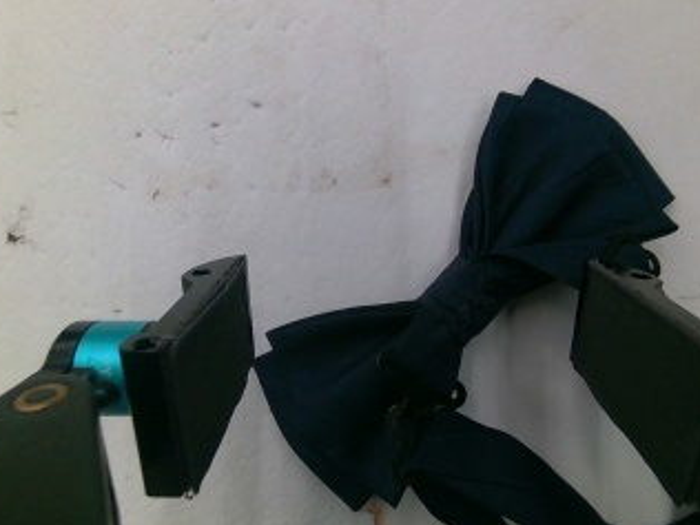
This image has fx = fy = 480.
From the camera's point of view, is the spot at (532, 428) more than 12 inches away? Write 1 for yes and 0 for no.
0

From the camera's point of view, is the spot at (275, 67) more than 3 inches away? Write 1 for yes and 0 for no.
1

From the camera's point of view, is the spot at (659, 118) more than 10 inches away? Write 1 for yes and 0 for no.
0

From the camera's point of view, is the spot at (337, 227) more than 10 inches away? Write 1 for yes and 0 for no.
0

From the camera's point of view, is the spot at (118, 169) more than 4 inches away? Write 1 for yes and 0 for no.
1

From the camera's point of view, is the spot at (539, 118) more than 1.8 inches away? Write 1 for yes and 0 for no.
1

